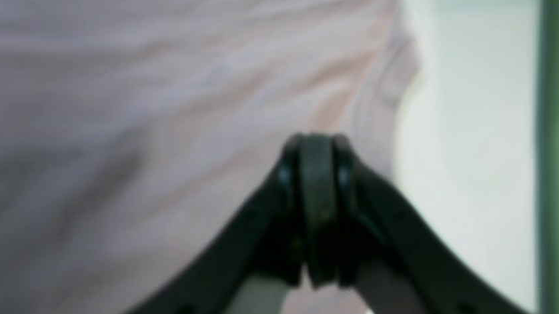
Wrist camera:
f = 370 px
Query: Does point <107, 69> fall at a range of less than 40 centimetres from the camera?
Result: yes
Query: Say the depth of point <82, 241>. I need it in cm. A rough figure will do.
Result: about 20 centimetres
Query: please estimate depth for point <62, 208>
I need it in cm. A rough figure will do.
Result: about 20 centimetres
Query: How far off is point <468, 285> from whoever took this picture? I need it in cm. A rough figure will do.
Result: about 6 centimetres
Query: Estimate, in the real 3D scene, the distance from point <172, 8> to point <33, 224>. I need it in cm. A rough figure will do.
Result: about 14 centimetres
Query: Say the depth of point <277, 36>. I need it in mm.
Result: about 245 millimetres
